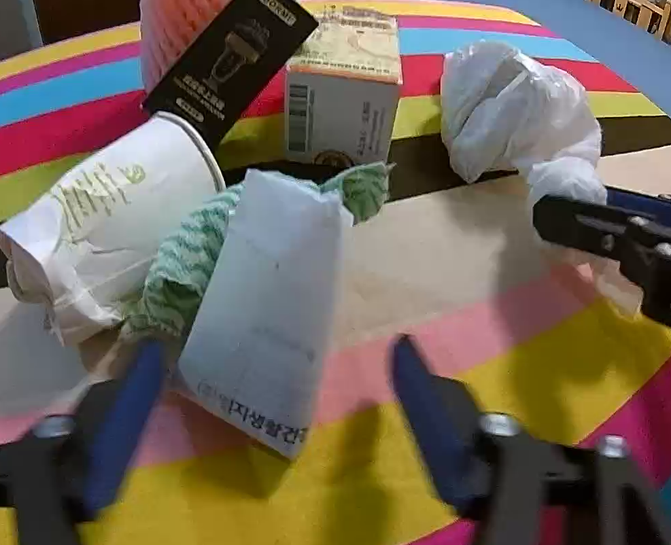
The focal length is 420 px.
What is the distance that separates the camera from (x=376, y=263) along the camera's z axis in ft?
0.554

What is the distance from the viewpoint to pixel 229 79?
167 mm

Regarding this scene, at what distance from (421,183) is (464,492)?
165 mm

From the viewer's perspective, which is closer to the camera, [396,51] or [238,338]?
[238,338]

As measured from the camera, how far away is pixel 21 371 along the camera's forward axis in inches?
4.72

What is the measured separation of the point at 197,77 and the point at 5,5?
4.672 feet

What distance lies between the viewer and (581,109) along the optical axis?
6.57 inches

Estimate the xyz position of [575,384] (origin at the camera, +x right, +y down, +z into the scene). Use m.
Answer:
(0.095, 0.045, 0.141)

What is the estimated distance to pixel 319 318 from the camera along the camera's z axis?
0.098 meters

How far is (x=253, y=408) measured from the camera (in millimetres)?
104

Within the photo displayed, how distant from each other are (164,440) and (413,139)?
0.643 feet

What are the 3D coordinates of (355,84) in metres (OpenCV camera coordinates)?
(0.010, -0.080, 0.168)

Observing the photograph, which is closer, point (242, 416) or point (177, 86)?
point (242, 416)

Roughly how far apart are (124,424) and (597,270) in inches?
6.40

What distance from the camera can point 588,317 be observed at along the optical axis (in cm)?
16.1

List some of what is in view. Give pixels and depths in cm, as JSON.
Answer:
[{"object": "striped tablecloth", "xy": [211, 526], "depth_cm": 10.2}, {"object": "white paper packet", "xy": [262, 295], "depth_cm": 10.2}, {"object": "crushed paper cup", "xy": [102, 227], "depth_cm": 12.1}, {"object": "green-white cloth", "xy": [184, 261], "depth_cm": 11.8}, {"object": "beige carton", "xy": [344, 85], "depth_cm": 16.9}, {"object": "black box", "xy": [232, 58], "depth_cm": 16.4}]

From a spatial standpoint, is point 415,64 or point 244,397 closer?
point 244,397

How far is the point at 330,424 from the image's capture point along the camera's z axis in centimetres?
12.7
